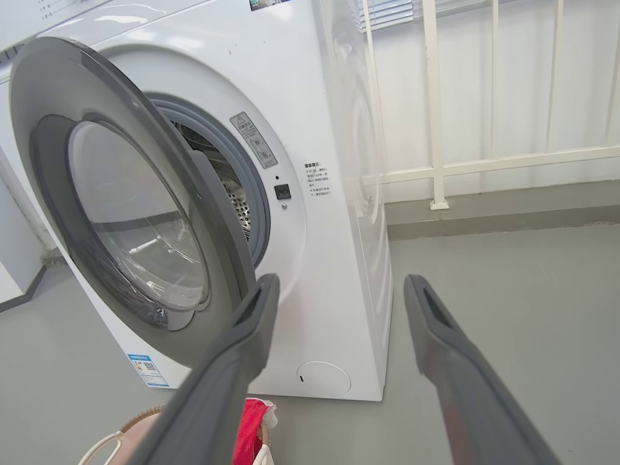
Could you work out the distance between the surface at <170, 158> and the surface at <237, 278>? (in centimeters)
About 13.4 cm

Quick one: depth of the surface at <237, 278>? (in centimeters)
About 33.7 cm

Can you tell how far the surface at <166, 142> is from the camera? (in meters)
About 0.293 m

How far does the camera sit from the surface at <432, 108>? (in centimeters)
About 102.5 cm

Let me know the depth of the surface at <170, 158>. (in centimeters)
About 29.5 cm

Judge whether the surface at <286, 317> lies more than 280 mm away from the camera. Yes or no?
Yes

